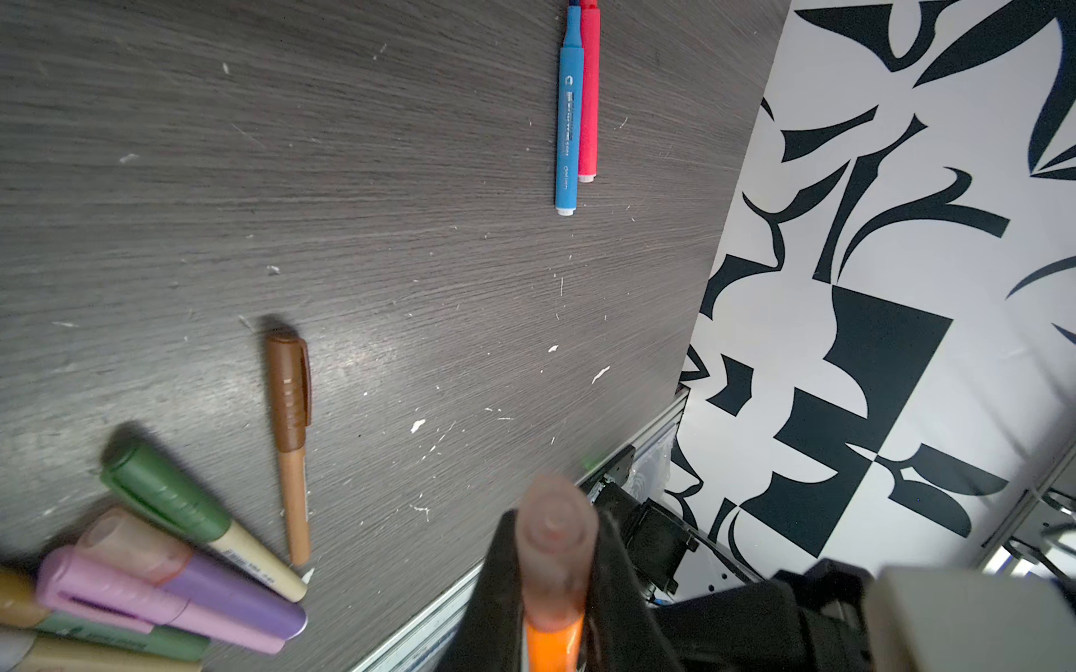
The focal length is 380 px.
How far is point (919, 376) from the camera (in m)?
0.509
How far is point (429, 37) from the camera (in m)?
0.179
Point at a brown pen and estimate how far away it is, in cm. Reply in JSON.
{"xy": [286, 348], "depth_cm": 16.8}
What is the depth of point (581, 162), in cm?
27.1
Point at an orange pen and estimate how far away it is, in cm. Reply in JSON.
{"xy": [558, 551], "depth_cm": 7.2}
